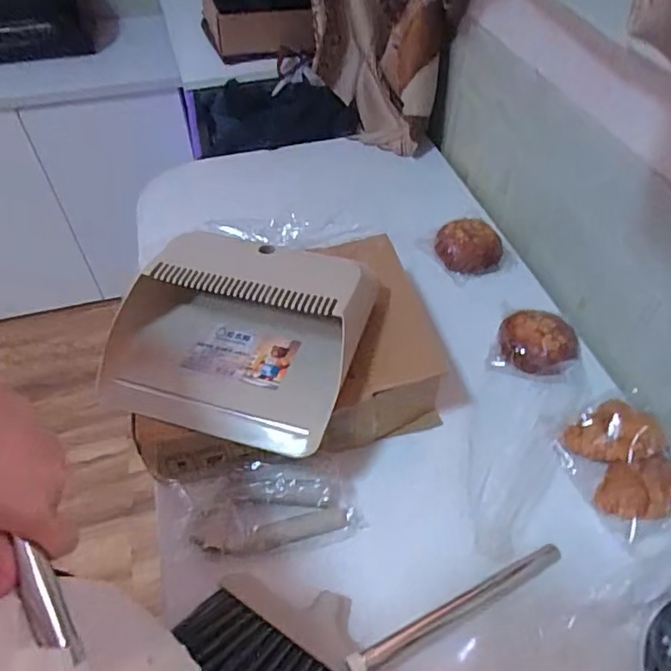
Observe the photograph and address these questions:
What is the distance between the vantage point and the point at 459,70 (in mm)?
1005

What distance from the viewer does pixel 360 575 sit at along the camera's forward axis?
58.0 cm

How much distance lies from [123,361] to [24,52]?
1.153m

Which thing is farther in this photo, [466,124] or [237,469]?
[466,124]

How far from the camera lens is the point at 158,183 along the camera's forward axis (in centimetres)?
107.7

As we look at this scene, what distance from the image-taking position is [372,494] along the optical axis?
2.068ft

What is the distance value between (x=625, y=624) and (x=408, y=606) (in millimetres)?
204

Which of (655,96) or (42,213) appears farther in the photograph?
(42,213)

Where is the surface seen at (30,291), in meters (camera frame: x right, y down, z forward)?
(-0.902, -0.131, 1.623)

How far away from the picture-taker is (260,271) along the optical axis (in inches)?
25.57

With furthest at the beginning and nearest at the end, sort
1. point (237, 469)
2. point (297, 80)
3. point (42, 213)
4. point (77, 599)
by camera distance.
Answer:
1. point (42, 213)
2. point (297, 80)
3. point (237, 469)
4. point (77, 599)

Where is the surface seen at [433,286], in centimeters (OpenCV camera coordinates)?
(15.3, -7.6, 85.5)

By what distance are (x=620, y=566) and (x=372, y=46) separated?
1.072 m

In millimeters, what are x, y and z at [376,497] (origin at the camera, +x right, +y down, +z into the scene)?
(47, 186, 629)

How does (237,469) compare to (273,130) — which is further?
(273,130)

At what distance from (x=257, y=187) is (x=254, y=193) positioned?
0.012m

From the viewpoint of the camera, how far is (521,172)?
3.068 ft

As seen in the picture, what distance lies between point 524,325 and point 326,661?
0.467 metres

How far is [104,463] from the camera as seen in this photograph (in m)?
1.414

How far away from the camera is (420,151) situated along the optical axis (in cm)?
109.0

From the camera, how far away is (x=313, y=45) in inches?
46.61

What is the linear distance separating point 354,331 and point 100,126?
100.4 cm

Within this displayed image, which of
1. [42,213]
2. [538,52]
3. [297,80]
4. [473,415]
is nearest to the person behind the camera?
[473,415]
